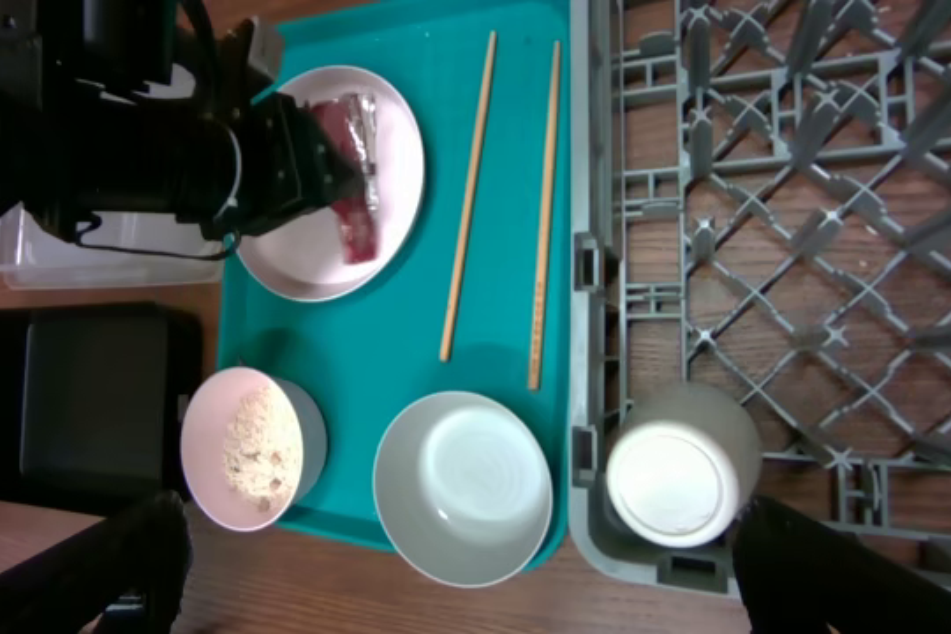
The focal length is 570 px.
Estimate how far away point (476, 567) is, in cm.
35.9
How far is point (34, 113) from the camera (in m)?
0.228
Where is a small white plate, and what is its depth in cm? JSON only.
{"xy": [294, 256], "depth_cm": 46.8}
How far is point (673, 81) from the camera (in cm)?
35.8
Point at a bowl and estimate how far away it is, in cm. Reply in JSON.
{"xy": [462, 476], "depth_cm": 39.5}
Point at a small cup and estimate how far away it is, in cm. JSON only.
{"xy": [685, 455], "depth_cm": 24.1}
